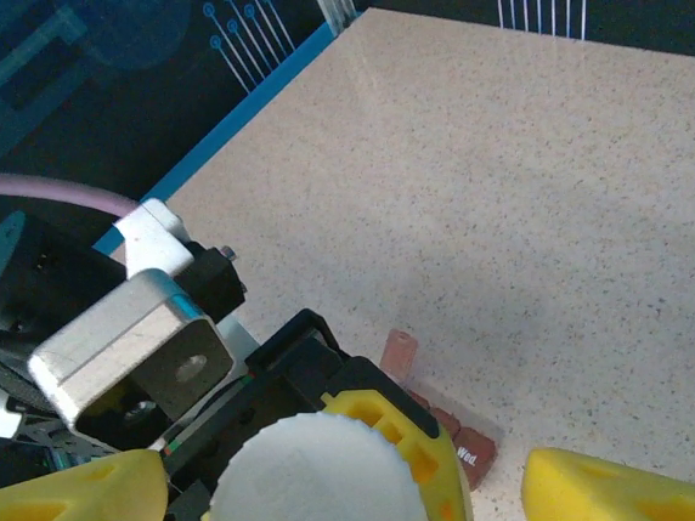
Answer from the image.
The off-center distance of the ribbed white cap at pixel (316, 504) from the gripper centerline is 5 millimeters left.
